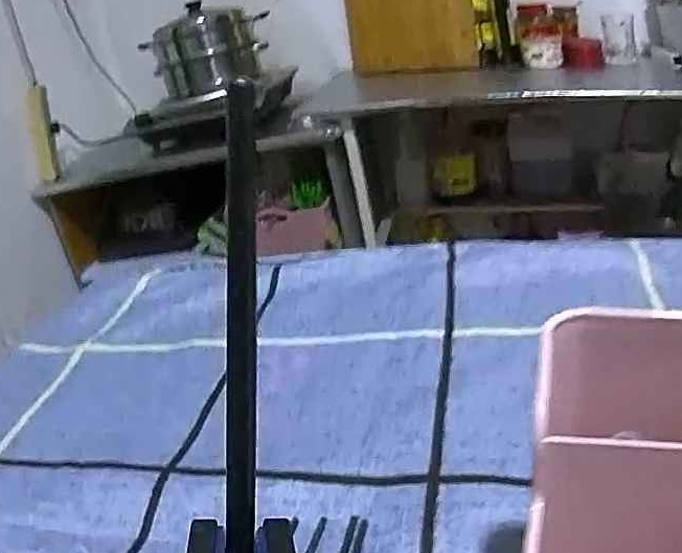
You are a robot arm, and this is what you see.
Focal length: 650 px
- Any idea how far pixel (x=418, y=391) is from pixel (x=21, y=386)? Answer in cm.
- Roughly 34.3cm.
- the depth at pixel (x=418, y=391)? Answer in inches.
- Roughly 16.1in.
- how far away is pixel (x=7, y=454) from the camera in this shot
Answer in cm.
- Roughly 41.8cm.
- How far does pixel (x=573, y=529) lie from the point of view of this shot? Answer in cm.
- Roughly 18.6cm.
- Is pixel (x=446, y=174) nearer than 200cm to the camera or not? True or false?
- True.
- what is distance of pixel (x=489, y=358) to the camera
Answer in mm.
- Roughly 432mm.
